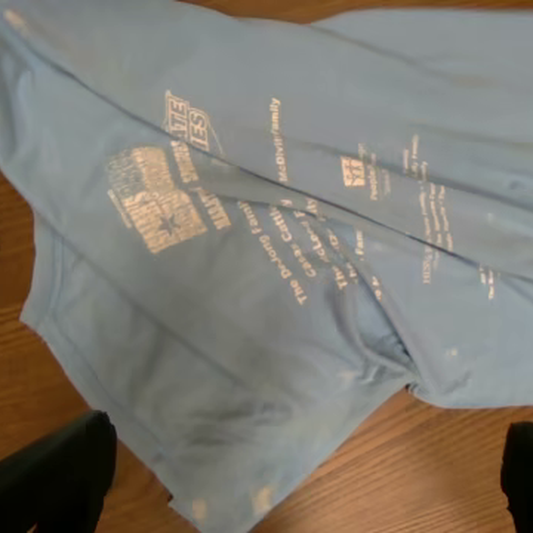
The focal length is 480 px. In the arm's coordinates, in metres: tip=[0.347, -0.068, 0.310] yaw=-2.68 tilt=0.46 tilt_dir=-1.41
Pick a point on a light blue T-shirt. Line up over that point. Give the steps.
Light blue T-shirt: pixel (361, 212)
Spot straight below the gripper: (257, 299)
Gap right in the picture: about 0.090 m
Gap up in the picture: about 0.076 m
Picture right, in the arm's axes = (cos(yaw), sin(yaw)) = (cos(-2.68), sin(-2.68)) = (-0.895, -0.445)
Picture up, in the arm's axes = (-sin(yaw), cos(yaw)) = (0.445, -0.895)
Move = gap right * picture right + gap up * picture up = 0.090 * (-0.895, -0.445) + 0.076 * (0.445, -0.895) = (-0.047, -0.108) m
Goal = tip + move = (0.347, -0.068) + (-0.047, -0.108) = (0.300, -0.176) m
Distance to move = sqrt((-0.047)^2 + (-0.108)^2) = 0.118 m
Already lined up (within 0.02 m)? 0.118 >= 0.02, so no
